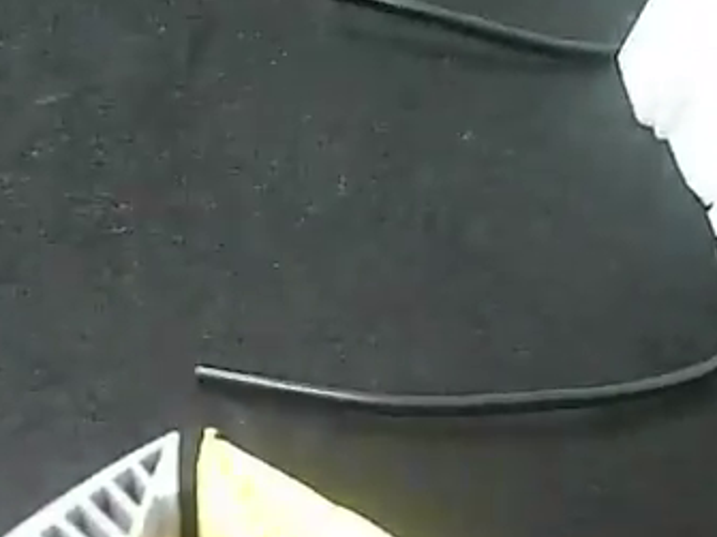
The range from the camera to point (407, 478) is 17.9cm.
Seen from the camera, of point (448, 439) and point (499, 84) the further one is point (499, 84).
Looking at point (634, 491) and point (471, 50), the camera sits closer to point (634, 491).
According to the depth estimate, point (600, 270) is 20.6cm from the camera.
